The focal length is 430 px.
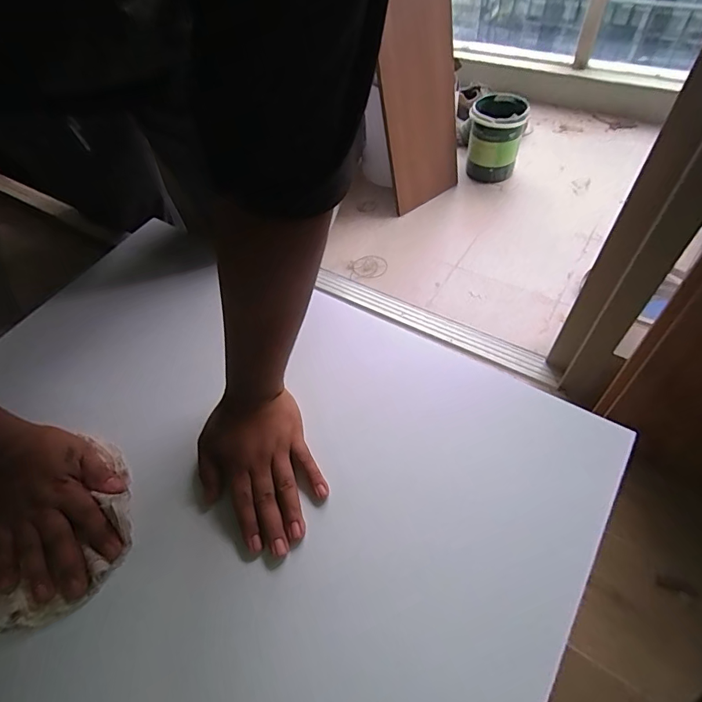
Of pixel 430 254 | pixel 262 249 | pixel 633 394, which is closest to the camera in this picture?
pixel 262 249

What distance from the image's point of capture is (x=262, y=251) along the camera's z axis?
321 mm

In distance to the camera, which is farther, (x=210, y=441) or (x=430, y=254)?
(x=430, y=254)

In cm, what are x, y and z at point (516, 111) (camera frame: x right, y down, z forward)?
(53.8, -78.2, 138.7)

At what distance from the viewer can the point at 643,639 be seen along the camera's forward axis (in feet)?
2.157

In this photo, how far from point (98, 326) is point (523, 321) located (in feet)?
3.189

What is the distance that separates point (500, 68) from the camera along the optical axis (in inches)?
76.00

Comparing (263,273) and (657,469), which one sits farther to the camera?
(657,469)

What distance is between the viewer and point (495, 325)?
1148mm

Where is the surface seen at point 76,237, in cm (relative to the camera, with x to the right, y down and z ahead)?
(-60.9, -25.2, 94.6)

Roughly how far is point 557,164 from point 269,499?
1630mm

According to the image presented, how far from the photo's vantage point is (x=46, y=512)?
41.6 centimetres

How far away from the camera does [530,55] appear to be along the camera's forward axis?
1931 millimetres

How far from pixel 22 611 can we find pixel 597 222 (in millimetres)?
1572

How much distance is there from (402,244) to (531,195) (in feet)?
1.732

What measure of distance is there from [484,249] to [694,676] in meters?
1.070

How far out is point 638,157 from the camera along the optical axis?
157.8 centimetres

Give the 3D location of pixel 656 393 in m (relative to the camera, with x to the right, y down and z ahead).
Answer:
(0.581, 0.081, 0.810)

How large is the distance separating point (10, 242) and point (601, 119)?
78.22 inches

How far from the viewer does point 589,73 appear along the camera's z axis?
1.721 m

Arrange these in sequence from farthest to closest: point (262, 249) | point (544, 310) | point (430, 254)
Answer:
1. point (430, 254)
2. point (544, 310)
3. point (262, 249)

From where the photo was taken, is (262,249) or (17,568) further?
(17,568)

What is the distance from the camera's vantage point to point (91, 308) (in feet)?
2.137
